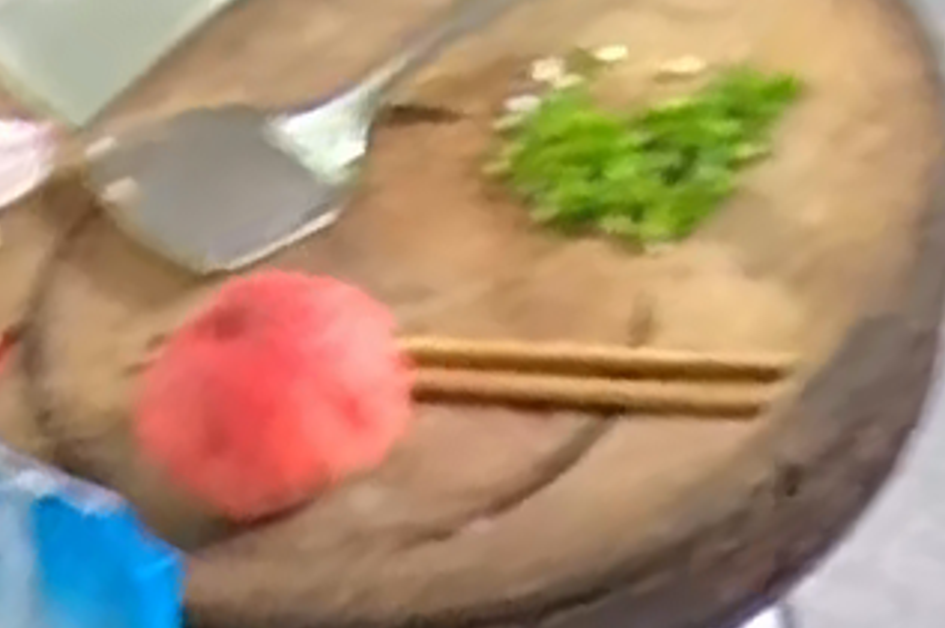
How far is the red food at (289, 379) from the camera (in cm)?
65.4
